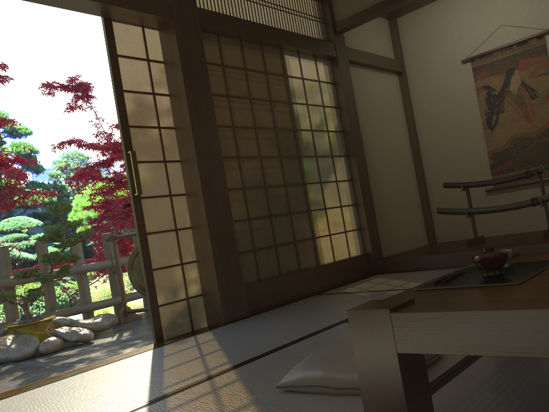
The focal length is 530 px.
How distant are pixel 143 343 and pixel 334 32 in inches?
138

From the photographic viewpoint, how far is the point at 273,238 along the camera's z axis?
4.38m

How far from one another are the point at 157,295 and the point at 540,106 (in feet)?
14.1

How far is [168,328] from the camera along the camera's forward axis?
11.9 feet

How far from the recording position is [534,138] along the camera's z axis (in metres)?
5.48

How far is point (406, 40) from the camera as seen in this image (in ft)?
20.9

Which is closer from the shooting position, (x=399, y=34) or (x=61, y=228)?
(x=61, y=228)

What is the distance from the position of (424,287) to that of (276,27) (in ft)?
12.5

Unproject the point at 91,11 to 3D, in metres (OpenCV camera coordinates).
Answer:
(-1.20, -1.28, 3.51)

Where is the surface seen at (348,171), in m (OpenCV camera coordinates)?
(0.75, -0.35, 5.34)

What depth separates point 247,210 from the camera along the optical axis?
4201mm

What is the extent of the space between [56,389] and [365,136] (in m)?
4.01

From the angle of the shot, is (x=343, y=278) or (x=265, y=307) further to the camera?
(x=343, y=278)

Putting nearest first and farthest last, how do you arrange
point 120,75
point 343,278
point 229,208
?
point 120,75, point 229,208, point 343,278

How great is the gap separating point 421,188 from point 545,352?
5414mm

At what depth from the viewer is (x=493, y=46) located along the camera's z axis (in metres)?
5.71

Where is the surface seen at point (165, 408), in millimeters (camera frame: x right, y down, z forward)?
(-410, 761, 1977)

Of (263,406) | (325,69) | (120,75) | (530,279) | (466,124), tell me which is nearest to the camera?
(530,279)

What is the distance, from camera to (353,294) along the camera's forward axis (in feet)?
13.6

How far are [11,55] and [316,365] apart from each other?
9358 mm

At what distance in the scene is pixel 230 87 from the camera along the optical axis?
4.29 m

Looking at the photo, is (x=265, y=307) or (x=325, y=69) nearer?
(x=265, y=307)

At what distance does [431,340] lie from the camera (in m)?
1.22
